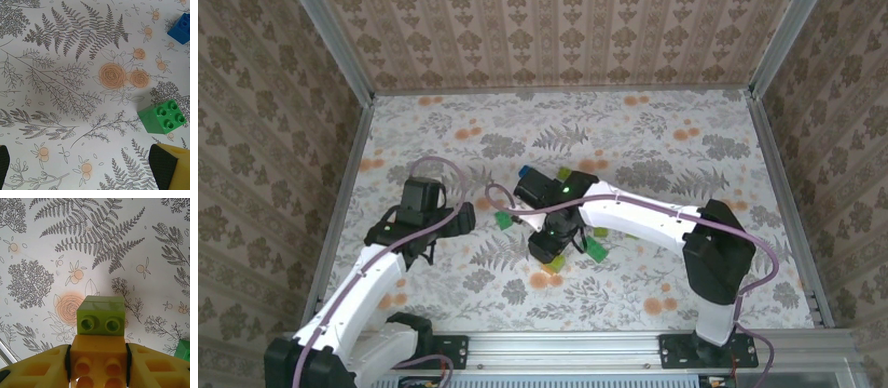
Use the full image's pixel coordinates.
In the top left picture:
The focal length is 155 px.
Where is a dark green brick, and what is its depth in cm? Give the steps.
Position in the image: (162, 116)
Opposite edges: (144, 126), (180, 109)
Apparent size = √((180 - 144)² + (126 - 109)²) = 40 px
Real size ≈ 4.9 cm
Distance = focal length · real size / apparent size = 155 · 4.9 / 40 = 19.0 cm
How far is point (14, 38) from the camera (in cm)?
22.1
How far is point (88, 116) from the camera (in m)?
0.208
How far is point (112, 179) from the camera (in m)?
0.195
